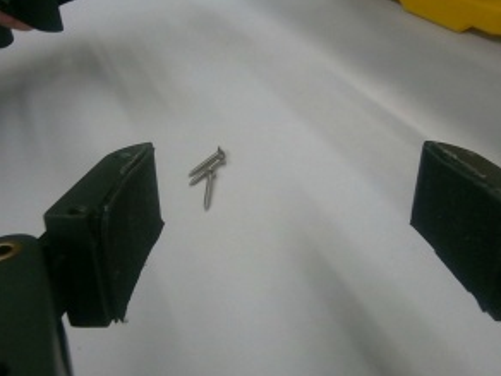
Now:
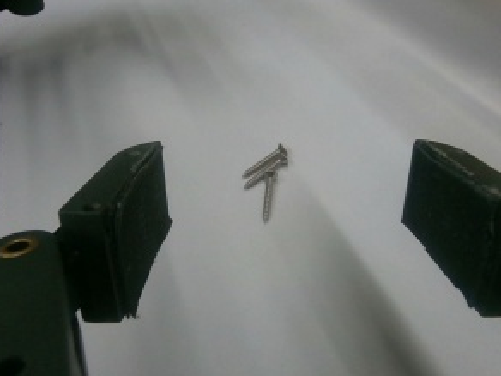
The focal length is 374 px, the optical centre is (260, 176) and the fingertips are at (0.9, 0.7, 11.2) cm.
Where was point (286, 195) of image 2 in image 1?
[226, 189]
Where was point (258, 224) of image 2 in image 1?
[200, 213]
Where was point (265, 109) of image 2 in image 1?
[206, 119]
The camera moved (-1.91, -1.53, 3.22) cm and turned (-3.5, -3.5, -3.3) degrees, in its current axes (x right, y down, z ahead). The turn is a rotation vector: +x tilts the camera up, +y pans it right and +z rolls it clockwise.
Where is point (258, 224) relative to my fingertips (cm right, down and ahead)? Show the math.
In image 1: (200, 213)
Lens distortion: small
With the camera's turn undone = (200, 213) rotated by (3.5, 3.5, 3.3) degrees = (222, 187)
Parallax in y = 187 - 224 = -37 px
Pixels from centre = 187 - 176 = 11 px
Depth = (focal length * move down - pixels from centre * move ahead) / parallax = (374 * (-1.53) - 11 * 3.22) / (-37) = (-572.22 - 35.42) / (-37) = -607.64 / (-37) = 16.4 cm
Right of the camera = (x - centre x) * depth / focal length = (258 - 260) * 16.4 / 374 = -0.1 cm
Down from the camera = (y - centre y) * depth / focal length = (224 - 176) * 16.4 / 374 = 2.1 cm
From the fingertips = (right, down, depth) - fingertips = (-0.1, 2.1, 16.4) - (0.9, 0.7, 11.2) = (-1.0, 1.4, 5.2) cm
If I closed now, would that point be between the fingertips? no
